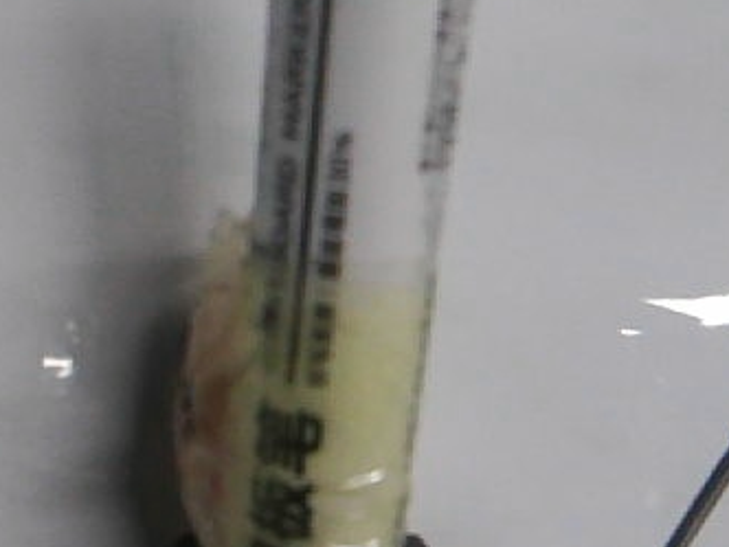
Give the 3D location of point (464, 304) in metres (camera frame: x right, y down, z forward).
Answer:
(0.012, 0.004, 0.127)

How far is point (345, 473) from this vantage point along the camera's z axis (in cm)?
8.9

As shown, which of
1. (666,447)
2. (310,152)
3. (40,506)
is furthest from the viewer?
(666,447)

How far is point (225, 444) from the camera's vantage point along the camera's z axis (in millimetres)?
96

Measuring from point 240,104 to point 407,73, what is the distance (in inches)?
1.46

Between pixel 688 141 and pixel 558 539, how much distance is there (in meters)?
0.052

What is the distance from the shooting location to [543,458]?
0.440 feet

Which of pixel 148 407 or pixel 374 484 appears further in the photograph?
pixel 148 407

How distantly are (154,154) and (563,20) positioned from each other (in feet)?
0.166

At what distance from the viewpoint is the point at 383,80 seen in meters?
0.081

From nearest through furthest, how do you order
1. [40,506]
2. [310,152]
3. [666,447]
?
[310,152] < [40,506] < [666,447]

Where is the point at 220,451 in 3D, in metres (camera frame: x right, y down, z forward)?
(-0.013, 0.016, 0.097)

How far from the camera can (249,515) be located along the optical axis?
92mm

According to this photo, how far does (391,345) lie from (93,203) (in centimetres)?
3.9

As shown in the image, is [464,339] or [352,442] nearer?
[352,442]

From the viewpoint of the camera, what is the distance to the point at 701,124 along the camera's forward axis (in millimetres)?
137

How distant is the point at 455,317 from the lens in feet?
0.417

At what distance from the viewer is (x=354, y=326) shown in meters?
0.085

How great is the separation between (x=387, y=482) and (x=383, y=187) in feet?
0.084

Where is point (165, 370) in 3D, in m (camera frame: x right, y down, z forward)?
(-0.021, 0.010, 0.114)

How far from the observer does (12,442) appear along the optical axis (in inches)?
4.28

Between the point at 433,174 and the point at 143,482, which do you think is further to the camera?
the point at 143,482
